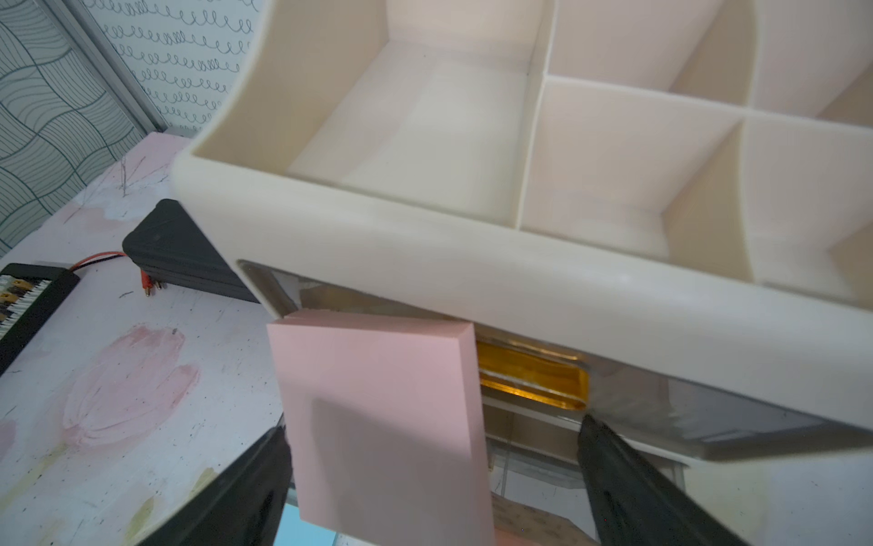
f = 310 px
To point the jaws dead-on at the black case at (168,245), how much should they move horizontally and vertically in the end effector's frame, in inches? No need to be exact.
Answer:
Move 10 in left and 1 in down.
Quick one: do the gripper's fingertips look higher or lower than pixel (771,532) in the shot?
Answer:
In the shot, the gripper's fingertips appear higher than pixel (771,532).
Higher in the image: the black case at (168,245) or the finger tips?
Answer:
In the image, the black case at (168,245) appears higher than the finger tips.
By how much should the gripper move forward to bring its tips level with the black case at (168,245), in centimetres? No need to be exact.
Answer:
I'd say 21 cm.
